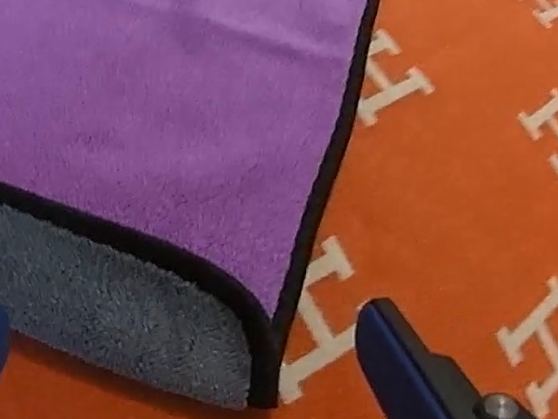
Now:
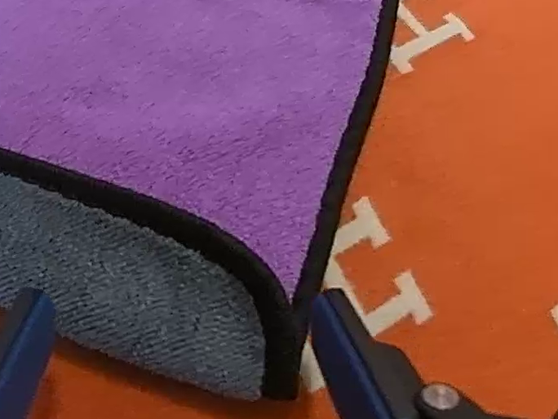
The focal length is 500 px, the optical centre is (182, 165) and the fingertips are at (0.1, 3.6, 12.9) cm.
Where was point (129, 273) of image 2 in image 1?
[133, 301]
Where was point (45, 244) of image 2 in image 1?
[58, 275]
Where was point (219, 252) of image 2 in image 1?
[212, 284]
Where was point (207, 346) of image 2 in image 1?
[201, 364]
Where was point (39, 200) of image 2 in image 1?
[51, 236]
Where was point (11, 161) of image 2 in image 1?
[20, 198]
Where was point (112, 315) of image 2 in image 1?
[119, 337]
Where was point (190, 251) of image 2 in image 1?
[187, 282]
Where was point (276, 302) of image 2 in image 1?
[261, 326]
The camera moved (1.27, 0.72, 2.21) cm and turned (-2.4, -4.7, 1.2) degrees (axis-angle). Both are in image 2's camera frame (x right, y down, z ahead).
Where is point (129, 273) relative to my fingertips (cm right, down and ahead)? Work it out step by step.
Match in image 1: (133, 301)
Lens distortion: small
Without the rotation = (133, 301) rotated by (2.4, 4.7, -1.2) degrees = (177, 279)
Disparity in x = 177 − 129 = 48 px
Pixels from centre = 177 − 182 = -5 px
Depth = (focal length × move right − pixels from centre × move ahead) ÷ disparity = (500 × 1.27 − (-5) × 2.21) ÷ 48 = (635 − (-11.05)) ÷ 48 = 646.05 ÷ 48 = 13.5 cm
Right of the camera = (x − centre x) × depth ÷ focal length = (129 − 182) × 13.5 ÷ 500 = -1.4 cm
Down from the camera = (y − centre y) × depth ÷ focal length = (273 − 165) × 13.5 ÷ 500 = 2.9 cm
From the fingertips = (right, down, depth) − fingertips = (-1.4, 2.9, 13.5) − (0.1, 3.6, 12.9) = (-1.5, -0.7, 0.6) cm
Would closing now pinch that exact spot? maybe
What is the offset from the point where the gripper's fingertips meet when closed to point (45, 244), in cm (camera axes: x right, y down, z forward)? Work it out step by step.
Match in image 1: (58, 275)
Lens distortion: small
Without the rotation = (58, 275) rotated by (2.4, 4.7, -1.2) degrees = (104, 254)
Disparity in x = 104 − 45 = 59 px
Pixels from centre = 104 − 182 = -78 px
Depth = (focal length × move right − pixels from centre × move ahead) ÷ disparity = (500 × 1.27 − (-78) × 2.21) ÷ 59 = (635 − (-172.38)) ÷ 59 = 807.38 ÷ 59 = 13.7 cm
Right of the camera ≈ -3.9 cm
Down from the camera ≈ 2.2 cm
From the fingertips = (right, down, depth) − fingertips = (-3.9, 2.2, 13.7) − (0.1, 3.6, 12.9) = (-4.0, -1.4, 0.8) cm
Would closing now pinch that exact spot? maybe
